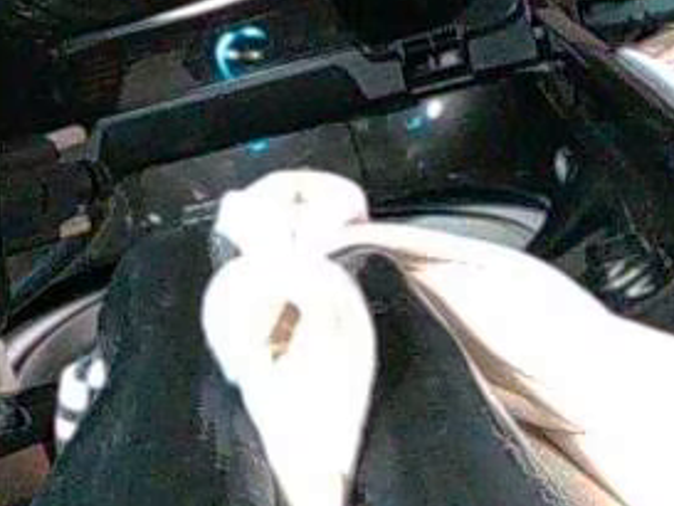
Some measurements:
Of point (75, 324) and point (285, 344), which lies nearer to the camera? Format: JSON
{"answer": "point (285, 344)"}
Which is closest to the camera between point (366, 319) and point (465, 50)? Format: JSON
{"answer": "point (366, 319)"}
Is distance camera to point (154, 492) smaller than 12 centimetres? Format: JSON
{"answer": true}
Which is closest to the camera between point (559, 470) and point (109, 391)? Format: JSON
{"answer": "point (109, 391)"}
